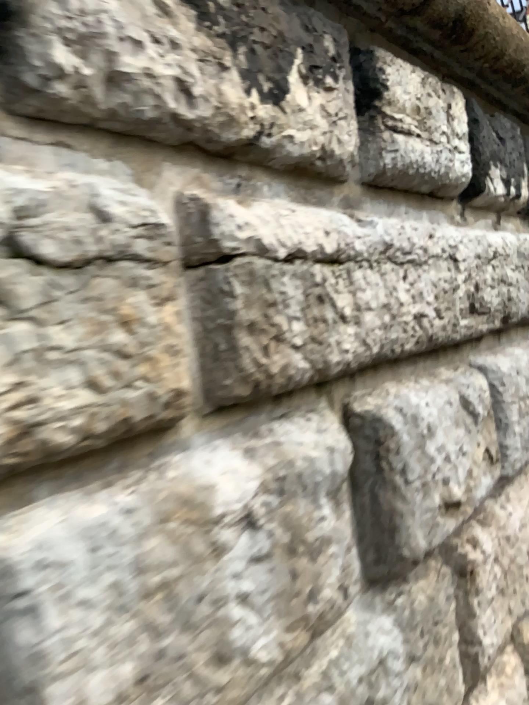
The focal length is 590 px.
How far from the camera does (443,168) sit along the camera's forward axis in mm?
1644

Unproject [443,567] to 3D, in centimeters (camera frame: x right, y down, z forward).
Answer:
(46, 57, 152)

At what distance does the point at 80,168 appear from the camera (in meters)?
0.82

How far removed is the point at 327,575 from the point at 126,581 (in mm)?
466

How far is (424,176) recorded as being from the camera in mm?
1557

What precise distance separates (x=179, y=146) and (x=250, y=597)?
73cm

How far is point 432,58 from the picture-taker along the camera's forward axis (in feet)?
5.69

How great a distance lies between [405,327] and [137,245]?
0.80 metres

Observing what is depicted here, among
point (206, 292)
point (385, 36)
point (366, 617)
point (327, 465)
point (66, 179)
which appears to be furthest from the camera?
point (385, 36)

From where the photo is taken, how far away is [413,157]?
1491 mm

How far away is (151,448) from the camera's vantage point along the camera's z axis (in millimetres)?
883

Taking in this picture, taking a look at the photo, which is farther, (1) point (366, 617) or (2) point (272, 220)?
(1) point (366, 617)

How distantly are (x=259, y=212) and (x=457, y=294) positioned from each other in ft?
2.66

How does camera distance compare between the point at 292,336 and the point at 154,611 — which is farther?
the point at 292,336

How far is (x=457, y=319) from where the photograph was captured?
5.40 ft

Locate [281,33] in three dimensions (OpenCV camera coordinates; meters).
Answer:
(0.03, -0.58, 1.11)

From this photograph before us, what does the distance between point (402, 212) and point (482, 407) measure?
0.60m

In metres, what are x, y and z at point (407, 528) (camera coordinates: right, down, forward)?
(0.32, 0.41, 1.31)

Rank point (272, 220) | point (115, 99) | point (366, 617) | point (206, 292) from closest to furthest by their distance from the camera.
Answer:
point (115, 99) → point (206, 292) → point (272, 220) → point (366, 617)

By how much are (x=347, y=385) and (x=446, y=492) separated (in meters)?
0.40

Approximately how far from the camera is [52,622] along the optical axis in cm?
67

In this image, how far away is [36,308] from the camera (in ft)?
2.22

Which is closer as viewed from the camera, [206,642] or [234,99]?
[206,642]
